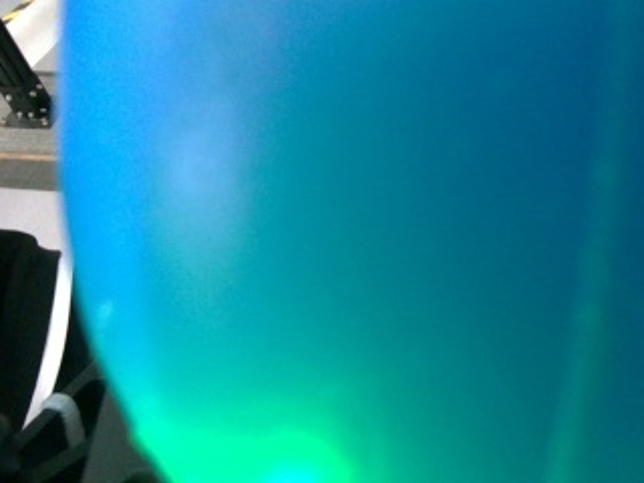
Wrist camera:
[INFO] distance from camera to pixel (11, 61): 1.43 m
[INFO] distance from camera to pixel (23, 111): 1.61 m
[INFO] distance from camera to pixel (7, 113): 1.63 m
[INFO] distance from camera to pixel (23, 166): 1.44 m
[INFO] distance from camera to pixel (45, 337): 0.32 m
